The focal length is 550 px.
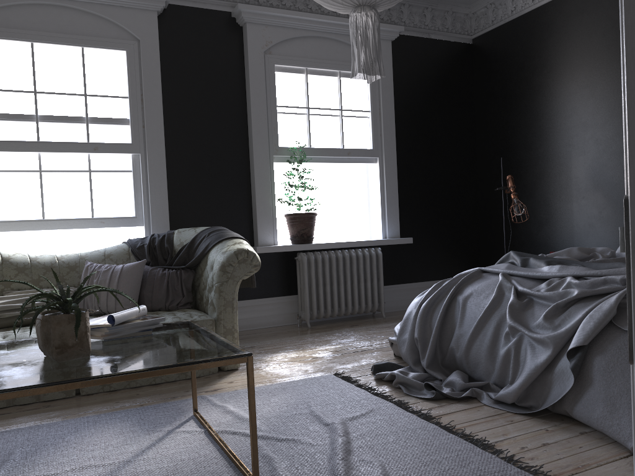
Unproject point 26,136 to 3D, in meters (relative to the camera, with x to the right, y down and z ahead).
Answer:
(-2.66, -1.03, 5.04)

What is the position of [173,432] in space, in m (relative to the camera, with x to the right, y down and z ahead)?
(-0.77, 0.98, 2.94)

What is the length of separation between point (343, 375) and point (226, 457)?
4.80ft

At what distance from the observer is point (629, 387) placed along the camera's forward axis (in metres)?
2.50

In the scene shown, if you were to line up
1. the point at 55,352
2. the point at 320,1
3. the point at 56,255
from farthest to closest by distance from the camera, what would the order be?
the point at 56,255 → the point at 320,1 → the point at 55,352

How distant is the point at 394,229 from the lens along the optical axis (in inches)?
265

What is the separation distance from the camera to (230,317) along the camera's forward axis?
167 inches

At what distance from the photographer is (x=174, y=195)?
571 cm

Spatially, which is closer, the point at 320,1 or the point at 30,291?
the point at 320,1

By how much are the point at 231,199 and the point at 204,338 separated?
11.6 ft

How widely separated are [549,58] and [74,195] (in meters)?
5.36

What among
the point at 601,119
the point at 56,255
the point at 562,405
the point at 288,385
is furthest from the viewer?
the point at 601,119

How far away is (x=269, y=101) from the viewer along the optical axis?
238 inches

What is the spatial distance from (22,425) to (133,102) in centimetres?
332

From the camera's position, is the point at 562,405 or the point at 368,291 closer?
the point at 562,405

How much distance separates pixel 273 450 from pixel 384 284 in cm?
434

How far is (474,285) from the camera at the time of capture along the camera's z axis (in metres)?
3.83

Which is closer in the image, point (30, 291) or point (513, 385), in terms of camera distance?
point (513, 385)

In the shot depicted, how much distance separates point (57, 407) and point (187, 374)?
89cm

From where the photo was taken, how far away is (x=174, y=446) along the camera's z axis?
275cm

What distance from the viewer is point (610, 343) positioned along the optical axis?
2.69 metres

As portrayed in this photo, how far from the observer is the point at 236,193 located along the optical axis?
5.99 m

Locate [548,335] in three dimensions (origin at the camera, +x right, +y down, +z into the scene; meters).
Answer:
(1.23, 0.46, 2.93)
